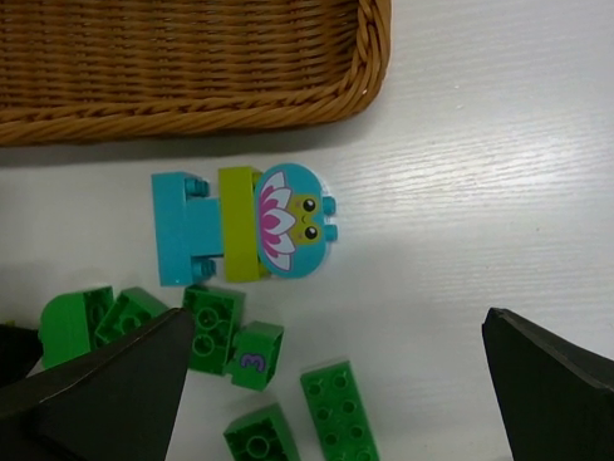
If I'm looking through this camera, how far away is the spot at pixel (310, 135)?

0.301 m

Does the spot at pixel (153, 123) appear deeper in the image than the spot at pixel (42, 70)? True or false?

false

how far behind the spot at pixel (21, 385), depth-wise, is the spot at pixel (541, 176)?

0.189 m

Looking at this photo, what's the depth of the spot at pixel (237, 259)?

0.276 m

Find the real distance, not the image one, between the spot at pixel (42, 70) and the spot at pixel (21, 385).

0.280 m

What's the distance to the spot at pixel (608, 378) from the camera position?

0.084 m

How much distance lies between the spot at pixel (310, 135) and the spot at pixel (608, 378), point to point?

0.239 m

